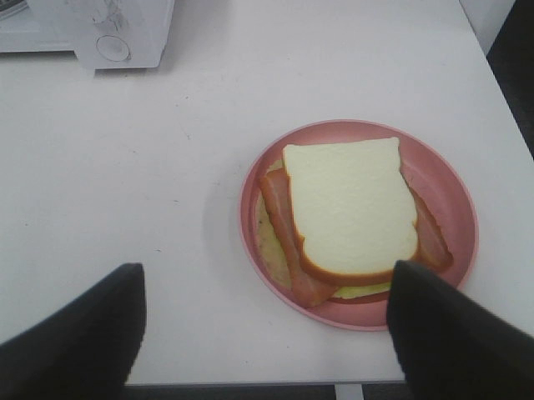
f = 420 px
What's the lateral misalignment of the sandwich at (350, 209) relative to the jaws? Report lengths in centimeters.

Right by 7.4 cm.

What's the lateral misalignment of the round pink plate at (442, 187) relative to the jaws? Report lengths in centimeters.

Right by 17.1 cm.

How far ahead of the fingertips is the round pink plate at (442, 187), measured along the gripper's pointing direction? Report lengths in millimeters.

263 mm.

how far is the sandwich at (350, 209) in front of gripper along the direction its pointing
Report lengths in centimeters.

21.2 cm.

